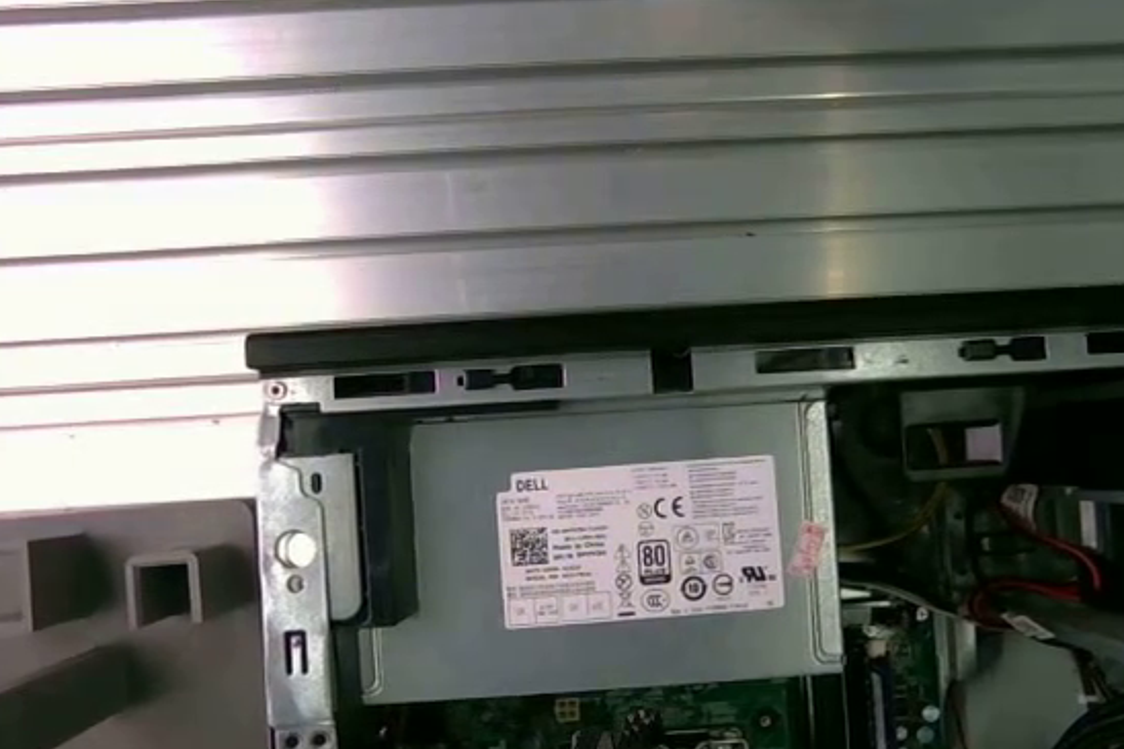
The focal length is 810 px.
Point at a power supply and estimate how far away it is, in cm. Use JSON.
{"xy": [604, 559], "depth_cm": 22.3}
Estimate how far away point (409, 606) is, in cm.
21.9
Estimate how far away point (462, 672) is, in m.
0.222
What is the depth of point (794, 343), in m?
0.216
